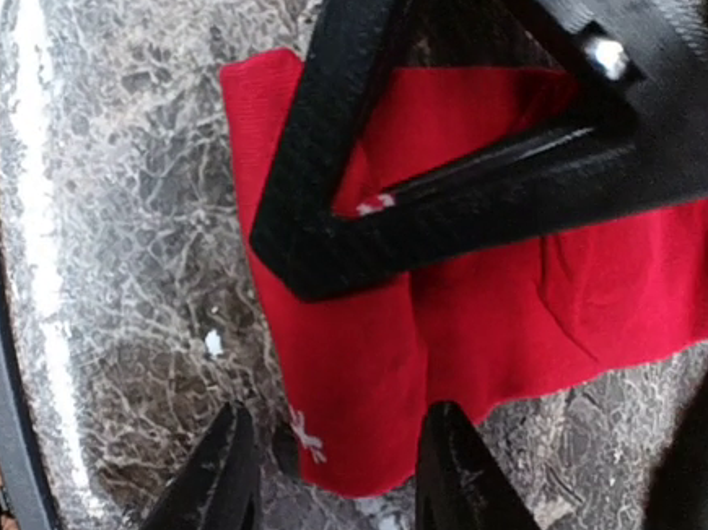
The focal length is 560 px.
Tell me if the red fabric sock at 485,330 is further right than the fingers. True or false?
True
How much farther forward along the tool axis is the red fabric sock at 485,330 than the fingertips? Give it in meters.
0.037 m from the fingertips.
